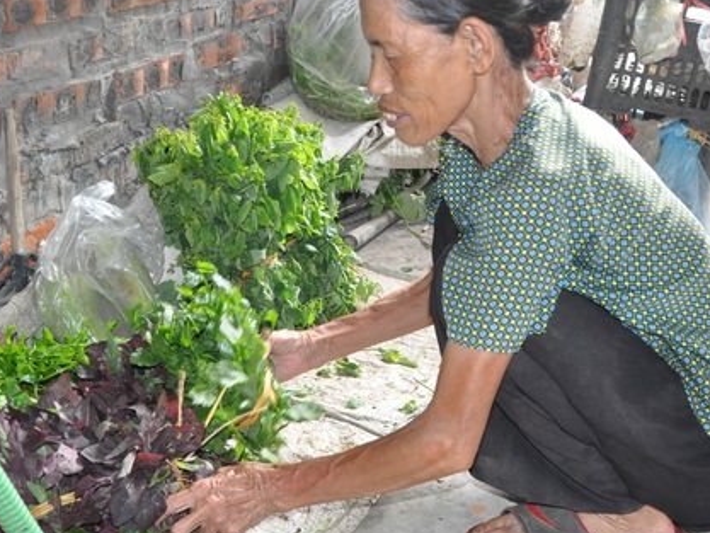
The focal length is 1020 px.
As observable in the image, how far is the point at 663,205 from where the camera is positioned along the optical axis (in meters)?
1.93

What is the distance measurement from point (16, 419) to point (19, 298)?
584 mm

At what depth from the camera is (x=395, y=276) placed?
11.6ft

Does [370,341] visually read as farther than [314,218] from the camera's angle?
No

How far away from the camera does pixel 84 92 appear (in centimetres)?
290

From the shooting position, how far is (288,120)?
298cm

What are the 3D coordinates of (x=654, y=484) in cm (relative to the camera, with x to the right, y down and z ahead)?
(61, 44, 209)

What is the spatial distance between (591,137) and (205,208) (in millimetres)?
1183

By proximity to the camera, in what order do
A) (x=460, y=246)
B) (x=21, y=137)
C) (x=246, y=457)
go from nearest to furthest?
(x=460, y=246)
(x=246, y=457)
(x=21, y=137)

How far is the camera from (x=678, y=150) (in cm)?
400

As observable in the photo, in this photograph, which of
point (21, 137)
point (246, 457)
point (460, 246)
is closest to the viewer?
point (460, 246)

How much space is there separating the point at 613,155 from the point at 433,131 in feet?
1.11

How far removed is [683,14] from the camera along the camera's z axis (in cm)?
373

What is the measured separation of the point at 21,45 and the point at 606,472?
1.78 m

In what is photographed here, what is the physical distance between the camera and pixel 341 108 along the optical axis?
12.4 ft

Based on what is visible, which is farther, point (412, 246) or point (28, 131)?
point (412, 246)

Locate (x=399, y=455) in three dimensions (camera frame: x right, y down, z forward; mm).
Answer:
(81, 345, 1859)

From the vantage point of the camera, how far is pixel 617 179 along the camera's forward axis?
6.14 feet

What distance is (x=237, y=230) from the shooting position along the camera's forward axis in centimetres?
272

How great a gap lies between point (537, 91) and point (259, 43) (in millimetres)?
2034

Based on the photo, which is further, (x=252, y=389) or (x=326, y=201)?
(x=326, y=201)

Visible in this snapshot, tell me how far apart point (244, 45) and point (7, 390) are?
6.60 ft

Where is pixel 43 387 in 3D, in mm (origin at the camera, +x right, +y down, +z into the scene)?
(-661, 256, 2144)
